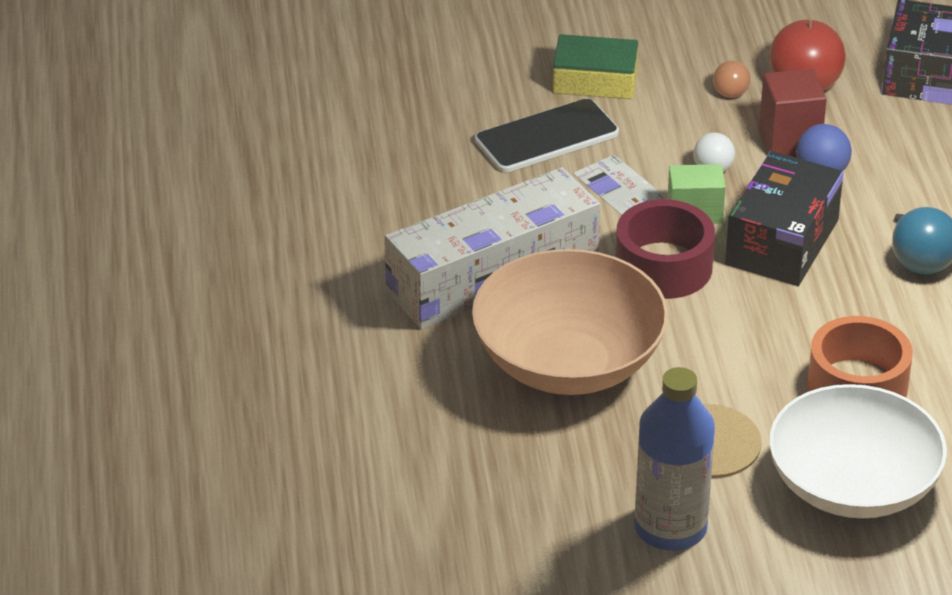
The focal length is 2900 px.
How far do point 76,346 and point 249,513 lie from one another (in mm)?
290

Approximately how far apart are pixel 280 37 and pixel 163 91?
0.510 ft

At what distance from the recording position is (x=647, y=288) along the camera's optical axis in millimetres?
2783

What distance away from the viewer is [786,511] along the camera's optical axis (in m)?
2.630

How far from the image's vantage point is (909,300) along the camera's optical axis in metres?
2.853

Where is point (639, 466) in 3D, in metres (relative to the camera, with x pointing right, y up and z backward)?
(0.145, -0.149, -2.556)

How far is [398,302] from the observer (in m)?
2.845

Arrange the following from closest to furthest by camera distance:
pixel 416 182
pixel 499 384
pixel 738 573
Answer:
pixel 738 573, pixel 499 384, pixel 416 182

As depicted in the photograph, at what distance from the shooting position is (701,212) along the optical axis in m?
2.880

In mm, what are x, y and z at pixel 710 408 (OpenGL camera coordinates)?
(221, -105, -2728)

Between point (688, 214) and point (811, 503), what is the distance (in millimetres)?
402

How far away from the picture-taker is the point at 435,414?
272.7cm

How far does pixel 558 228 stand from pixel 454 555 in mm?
404

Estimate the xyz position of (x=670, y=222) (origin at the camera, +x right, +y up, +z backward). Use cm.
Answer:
(19.5, 7.5, -290.1)

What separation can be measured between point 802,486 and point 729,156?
50.3 cm

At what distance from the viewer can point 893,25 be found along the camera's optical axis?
309.9 cm

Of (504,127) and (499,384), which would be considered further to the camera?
(504,127)

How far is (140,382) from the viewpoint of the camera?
276.1 centimetres

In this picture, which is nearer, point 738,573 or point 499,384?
point 738,573

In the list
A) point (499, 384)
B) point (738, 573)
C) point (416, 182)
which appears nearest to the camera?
point (738, 573)

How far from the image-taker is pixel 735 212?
2.853 meters

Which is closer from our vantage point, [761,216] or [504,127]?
[761,216]

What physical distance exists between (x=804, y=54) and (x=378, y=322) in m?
0.572
